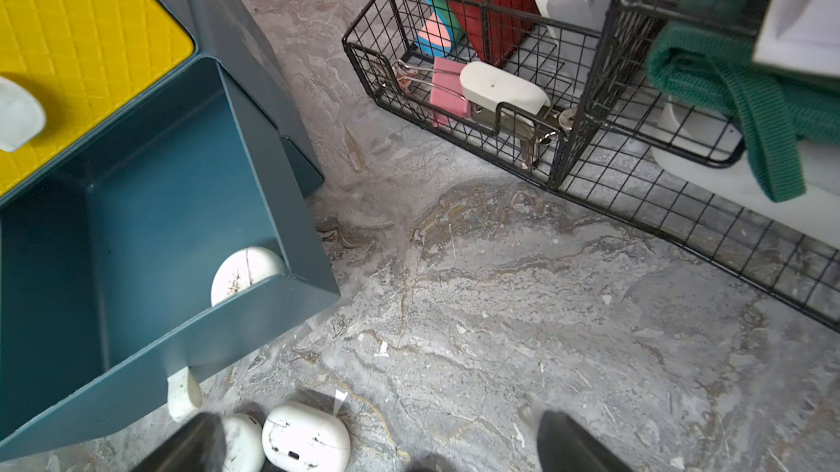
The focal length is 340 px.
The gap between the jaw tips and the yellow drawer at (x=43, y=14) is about 8.7 in.
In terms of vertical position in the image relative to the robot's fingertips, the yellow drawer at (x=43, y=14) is further up.
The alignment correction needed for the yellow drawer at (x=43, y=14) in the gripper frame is 6.1 in to the left and 4.0 in up.
